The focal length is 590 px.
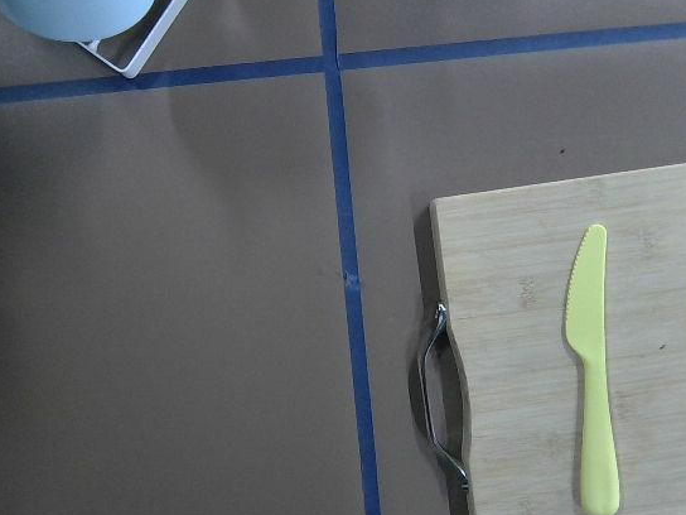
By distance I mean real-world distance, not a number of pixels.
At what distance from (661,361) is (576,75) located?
0.182 m

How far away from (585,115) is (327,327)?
206 mm

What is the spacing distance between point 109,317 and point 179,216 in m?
0.077

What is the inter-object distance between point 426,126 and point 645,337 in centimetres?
18.4

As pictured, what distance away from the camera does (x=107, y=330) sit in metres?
0.362

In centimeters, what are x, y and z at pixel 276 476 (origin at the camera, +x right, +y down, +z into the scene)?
(-4.1, 13.7, 36.4)

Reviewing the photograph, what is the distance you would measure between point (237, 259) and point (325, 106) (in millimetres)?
109

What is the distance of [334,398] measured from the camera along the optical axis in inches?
14.34

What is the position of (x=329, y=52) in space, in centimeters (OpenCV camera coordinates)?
(-0.8, -12.6, 36.5)

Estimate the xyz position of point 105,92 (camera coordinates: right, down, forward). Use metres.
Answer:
(-0.147, -0.102, 0.363)

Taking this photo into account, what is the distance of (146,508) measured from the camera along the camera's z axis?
0.362m

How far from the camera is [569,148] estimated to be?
36.5cm

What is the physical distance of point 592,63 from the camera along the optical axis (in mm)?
366

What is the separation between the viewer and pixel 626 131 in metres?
0.365

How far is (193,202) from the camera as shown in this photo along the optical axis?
0.363 m

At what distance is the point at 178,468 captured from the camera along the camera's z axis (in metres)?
0.363

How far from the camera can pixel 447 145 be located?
36.5cm

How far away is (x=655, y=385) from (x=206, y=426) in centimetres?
27.6
